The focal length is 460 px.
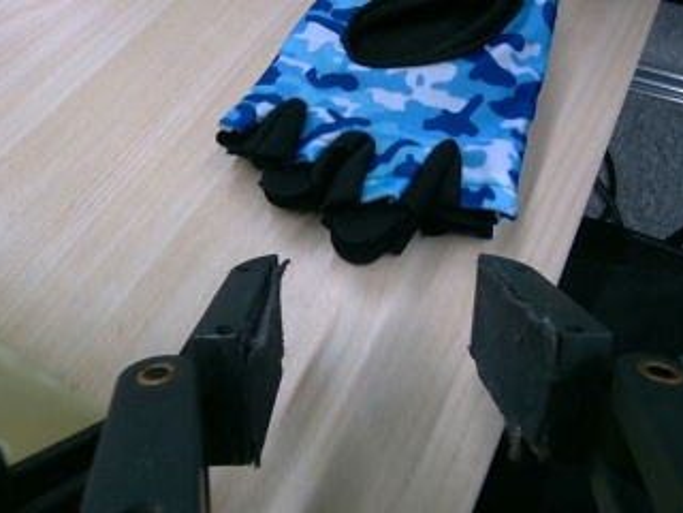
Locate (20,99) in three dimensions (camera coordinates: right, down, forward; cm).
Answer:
(-12.9, -6.3, 18.3)

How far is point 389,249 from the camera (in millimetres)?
137

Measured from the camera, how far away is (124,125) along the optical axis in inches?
6.78

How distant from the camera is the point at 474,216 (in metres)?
0.131

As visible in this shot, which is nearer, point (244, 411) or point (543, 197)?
point (244, 411)

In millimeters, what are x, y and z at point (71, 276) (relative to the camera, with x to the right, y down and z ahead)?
(-83, 6, 141)

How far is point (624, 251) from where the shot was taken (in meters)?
0.313

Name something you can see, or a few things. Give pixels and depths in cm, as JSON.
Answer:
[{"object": "glove", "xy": [402, 118], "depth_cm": 13.8}]

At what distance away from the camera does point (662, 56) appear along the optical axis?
3.375ft

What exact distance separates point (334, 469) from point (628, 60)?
17.5cm

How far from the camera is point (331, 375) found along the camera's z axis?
0.400 ft

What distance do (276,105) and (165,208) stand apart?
0.163 ft

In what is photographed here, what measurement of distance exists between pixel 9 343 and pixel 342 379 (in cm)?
9.6

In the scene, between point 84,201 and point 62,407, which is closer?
point 62,407

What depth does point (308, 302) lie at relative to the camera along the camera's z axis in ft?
0.435

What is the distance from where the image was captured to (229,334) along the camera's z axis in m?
0.070

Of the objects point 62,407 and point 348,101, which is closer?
point 62,407

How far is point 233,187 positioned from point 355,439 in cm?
8.9
